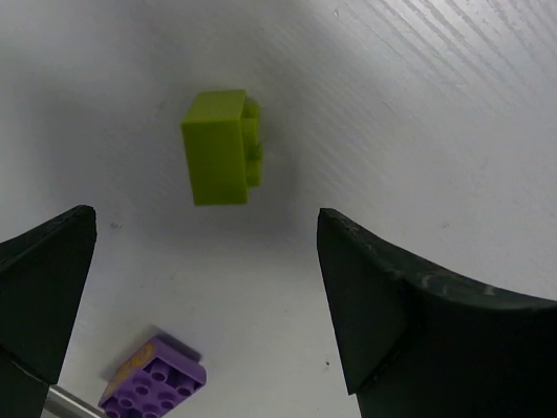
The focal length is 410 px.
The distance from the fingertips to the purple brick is 115 mm.
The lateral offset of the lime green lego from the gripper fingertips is 6 mm to the right.
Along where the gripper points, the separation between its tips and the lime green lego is 12 mm.
